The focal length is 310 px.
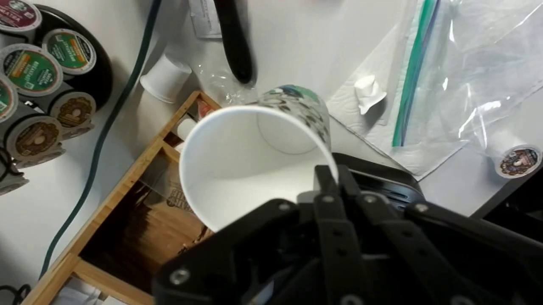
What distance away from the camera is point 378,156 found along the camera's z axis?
17.51 inches

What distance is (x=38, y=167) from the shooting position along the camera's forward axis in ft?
1.711

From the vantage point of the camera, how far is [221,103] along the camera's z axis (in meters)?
0.421

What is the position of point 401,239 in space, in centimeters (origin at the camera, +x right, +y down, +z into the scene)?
(3.9, 2.6, 9.4)

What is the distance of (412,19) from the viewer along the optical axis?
1.119 feet

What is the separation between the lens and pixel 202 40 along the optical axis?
1.237 feet

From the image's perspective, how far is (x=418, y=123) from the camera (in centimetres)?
39.9

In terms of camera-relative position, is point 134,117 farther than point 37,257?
No

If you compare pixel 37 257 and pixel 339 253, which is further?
pixel 37 257

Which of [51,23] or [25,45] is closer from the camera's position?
[25,45]

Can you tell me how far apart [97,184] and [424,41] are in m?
0.533

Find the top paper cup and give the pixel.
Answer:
(246,164)

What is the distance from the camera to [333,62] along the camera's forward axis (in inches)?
14.87

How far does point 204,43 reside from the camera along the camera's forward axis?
37.9cm

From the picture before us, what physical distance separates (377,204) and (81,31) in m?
0.408

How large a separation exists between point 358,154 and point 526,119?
0.674 ft

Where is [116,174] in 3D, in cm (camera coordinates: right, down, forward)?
(-26.0, 3.5, 51.4)

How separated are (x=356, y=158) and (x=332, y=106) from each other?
0.090 metres
